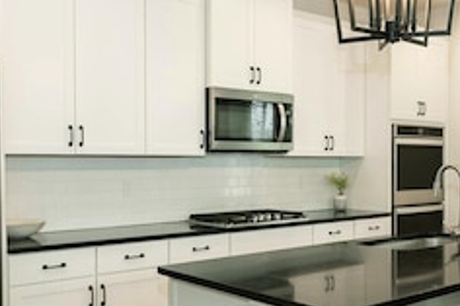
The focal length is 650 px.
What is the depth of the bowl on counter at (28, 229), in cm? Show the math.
Opposite edges: (5, 227), (45, 225)
Actual span ≈ 21.3 cm
Span in pixels = √((45 − 5)² + (227 − 225)²) = 40 px
Distance from the camera = focal length × actual span / span in pixels = 650 × 21.3 / 40 = 346.1 cm
